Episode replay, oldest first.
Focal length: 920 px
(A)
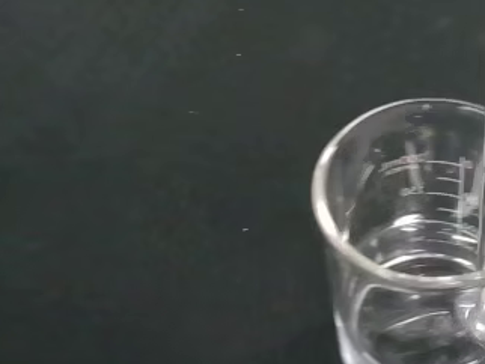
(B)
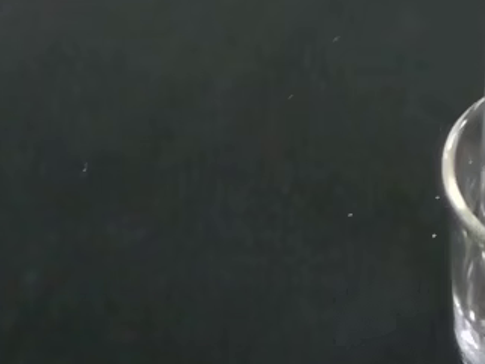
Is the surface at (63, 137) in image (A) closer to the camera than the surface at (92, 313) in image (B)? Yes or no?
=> No
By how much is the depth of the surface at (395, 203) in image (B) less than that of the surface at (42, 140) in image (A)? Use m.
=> 0.057
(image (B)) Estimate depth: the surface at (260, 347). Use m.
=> 0.337
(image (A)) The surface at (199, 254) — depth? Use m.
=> 0.371
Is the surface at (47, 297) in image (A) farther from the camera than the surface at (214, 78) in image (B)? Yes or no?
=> No
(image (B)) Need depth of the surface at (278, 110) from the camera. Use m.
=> 0.406
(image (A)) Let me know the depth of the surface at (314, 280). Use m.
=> 0.356
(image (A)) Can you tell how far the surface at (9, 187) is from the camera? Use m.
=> 0.407
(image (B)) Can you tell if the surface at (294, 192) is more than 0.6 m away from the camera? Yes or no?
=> No
